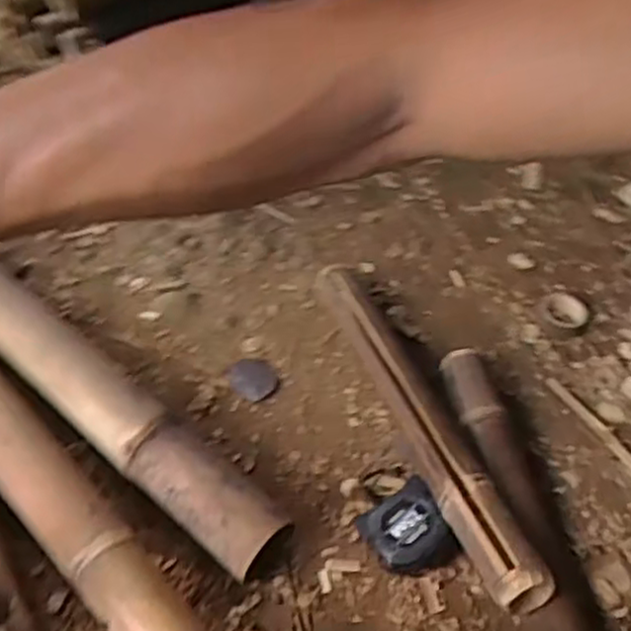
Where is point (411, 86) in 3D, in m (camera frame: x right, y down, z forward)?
(0.034, -0.080, 0.269)

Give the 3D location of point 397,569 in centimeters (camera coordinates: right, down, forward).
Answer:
(7.9, 24.5, 72.9)

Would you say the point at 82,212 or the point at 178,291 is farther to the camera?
the point at 178,291

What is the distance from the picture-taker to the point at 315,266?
1.044 m

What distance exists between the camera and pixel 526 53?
25.5cm

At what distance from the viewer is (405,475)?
2.641 ft

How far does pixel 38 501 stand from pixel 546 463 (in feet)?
1.699

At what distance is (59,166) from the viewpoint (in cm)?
29.0

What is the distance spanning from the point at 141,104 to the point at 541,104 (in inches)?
5.58

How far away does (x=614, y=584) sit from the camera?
717 mm

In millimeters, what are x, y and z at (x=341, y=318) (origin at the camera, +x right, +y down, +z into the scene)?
(32, 4, 928)

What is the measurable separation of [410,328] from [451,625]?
1.161ft

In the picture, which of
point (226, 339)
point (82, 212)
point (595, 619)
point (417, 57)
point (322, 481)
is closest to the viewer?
point (417, 57)

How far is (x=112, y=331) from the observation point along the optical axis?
0.945 m

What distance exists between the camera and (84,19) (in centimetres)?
130.7

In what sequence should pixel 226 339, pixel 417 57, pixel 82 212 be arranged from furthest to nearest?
1. pixel 226 339
2. pixel 82 212
3. pixel 417 57

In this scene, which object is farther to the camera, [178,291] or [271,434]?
[178,291]

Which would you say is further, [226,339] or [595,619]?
[226,339]

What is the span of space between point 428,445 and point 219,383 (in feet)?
0.918

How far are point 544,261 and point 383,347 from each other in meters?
0.330

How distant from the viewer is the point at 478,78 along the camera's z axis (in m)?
0.258

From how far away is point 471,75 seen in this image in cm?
25.9

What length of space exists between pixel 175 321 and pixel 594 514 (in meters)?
0.531
